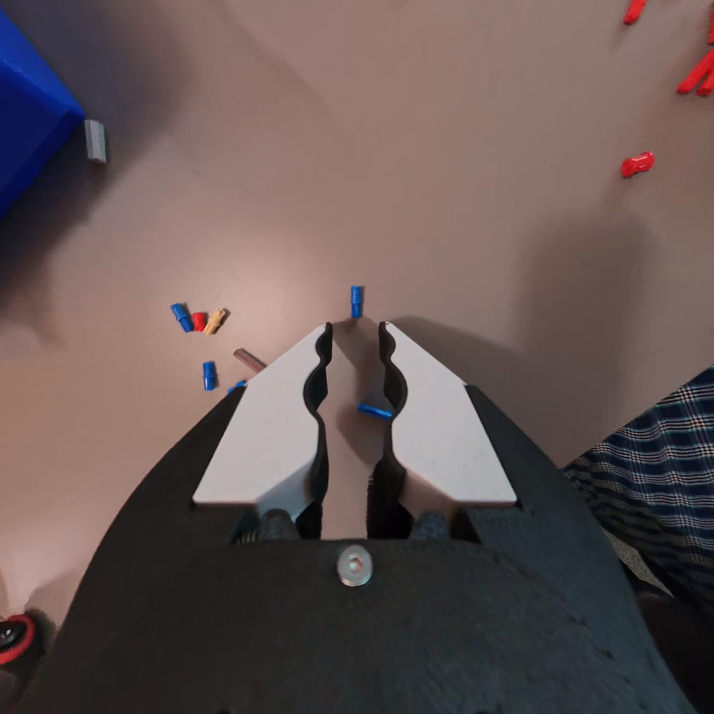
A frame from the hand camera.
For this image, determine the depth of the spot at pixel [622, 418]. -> 154 mm
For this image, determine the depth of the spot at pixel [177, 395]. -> 177 mm
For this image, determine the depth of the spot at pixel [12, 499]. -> 205 mm
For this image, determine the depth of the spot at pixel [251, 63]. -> 138 mm
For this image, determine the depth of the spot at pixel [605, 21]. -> 122 mm
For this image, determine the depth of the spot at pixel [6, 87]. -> 105 mm
